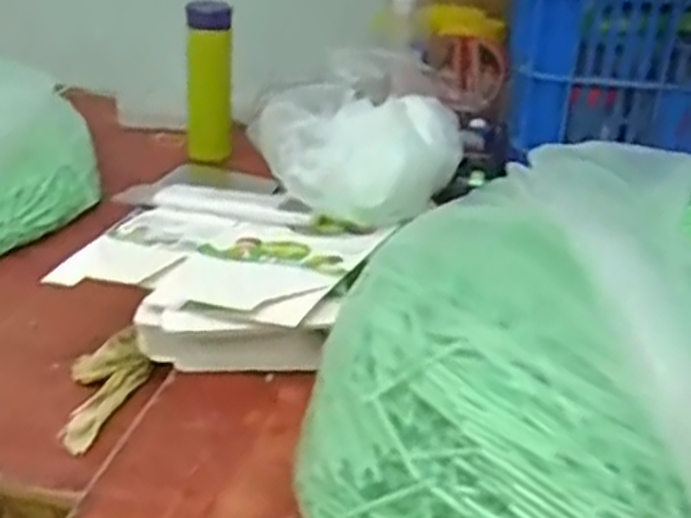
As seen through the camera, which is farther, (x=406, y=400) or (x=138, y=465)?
(x=138, y=465)

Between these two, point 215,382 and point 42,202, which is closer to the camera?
point 215,382

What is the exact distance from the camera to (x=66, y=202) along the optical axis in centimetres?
100.5

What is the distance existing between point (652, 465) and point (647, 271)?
96 mm

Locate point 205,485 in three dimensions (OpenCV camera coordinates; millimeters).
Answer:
(-89, 144, 556)

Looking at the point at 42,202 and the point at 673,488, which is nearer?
the point at 673,488

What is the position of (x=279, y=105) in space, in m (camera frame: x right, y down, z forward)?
(-0.059, -0.138, 0.803)

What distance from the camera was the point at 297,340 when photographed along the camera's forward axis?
0.654 meters

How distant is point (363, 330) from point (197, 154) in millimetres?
801

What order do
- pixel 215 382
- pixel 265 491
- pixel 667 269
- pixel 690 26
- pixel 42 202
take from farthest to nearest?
pixel 42 202, pixel 690 26, pixel 215 382, pixel 265 491, pixel 667 269

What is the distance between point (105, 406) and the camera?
2.319ft

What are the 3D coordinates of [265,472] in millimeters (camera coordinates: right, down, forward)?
(-52, 139, 571)

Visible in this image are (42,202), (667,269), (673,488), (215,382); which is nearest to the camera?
(673,488)

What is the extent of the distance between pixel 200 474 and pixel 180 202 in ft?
1.166

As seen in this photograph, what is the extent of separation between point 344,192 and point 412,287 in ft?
0.854

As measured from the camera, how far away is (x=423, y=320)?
0.500 metres

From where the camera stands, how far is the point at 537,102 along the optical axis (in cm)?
84.2

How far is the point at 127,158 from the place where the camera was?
1172 mm

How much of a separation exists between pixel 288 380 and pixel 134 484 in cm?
15.4

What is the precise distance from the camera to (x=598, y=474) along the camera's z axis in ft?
1.292

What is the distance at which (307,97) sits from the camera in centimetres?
81.5

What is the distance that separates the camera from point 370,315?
0.511 metres

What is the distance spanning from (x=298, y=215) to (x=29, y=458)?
1.000 ft
